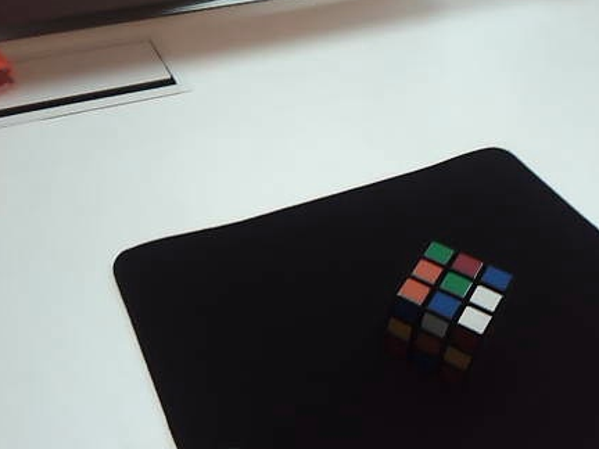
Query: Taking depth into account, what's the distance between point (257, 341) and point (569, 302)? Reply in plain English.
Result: 22.7 cm
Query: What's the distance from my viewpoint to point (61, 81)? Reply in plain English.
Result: About 62.7 cm.
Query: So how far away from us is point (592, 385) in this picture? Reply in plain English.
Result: Looks like 40.4 cm.
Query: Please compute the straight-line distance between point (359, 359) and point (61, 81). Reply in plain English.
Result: Around 41.8 cm, point to point.
